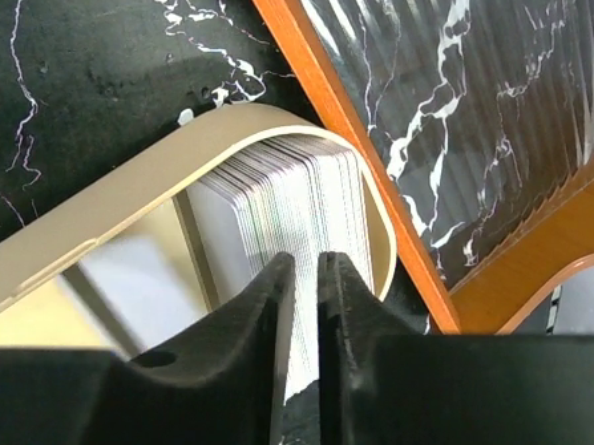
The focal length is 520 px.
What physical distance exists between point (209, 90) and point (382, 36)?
0.250 ft

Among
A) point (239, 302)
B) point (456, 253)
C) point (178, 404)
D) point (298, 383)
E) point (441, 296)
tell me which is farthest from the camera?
point (456, 253)

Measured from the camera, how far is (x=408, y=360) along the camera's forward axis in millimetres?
33

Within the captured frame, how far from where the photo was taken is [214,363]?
0.071 metres

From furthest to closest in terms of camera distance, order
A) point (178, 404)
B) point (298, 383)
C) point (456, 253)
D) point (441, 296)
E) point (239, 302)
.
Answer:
1. point (456, 253)
2. point (441, 296)
3. point (298, 383)
4. point (239, 302)
5. point (178, 404)

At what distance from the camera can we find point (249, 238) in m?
0.154

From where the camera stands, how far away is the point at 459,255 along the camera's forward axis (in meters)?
0.294

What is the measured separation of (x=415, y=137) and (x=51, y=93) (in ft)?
0.500

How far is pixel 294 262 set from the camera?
15.4 cm

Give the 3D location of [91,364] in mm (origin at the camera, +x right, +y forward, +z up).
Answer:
(-13, 34, -9)

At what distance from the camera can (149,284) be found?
205 millimetres

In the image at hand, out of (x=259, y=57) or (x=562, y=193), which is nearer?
(x=259, y=57)

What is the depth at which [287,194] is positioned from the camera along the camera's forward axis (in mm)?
153

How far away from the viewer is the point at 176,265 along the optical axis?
20.7 centimetres

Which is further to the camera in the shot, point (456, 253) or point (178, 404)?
point (456, 253)

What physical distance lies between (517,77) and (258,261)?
7.00 inches

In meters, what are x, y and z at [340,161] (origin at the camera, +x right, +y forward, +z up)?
(0.013, 0.156, 0.018)

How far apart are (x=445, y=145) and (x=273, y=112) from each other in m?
0.114

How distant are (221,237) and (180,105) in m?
0.051

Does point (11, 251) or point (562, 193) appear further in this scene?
point (562, 193)

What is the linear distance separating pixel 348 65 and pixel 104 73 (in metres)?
0.093

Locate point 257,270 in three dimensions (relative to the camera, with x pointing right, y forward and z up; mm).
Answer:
(-12, 161, -14)

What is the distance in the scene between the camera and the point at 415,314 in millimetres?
299
